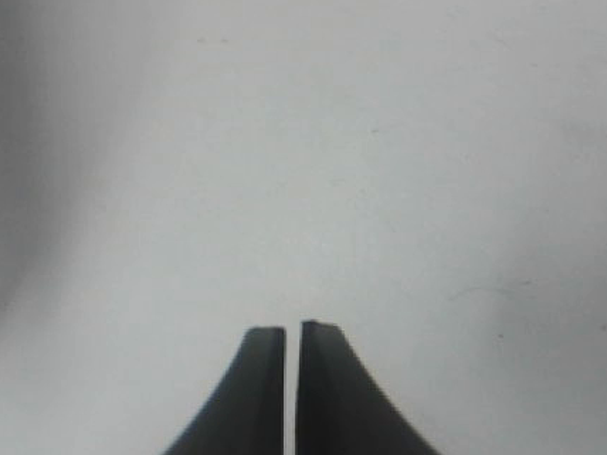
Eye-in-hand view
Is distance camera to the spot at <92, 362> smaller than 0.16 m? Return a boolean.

False

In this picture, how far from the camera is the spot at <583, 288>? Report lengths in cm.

I'd say 23.4 cm.

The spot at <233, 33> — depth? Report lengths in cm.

Maybe 27.2 cm.

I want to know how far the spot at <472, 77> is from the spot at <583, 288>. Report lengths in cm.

Approximately 7.9 cm.

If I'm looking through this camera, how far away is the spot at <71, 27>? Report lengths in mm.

Close to 296 mm.

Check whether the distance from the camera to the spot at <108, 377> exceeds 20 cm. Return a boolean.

True

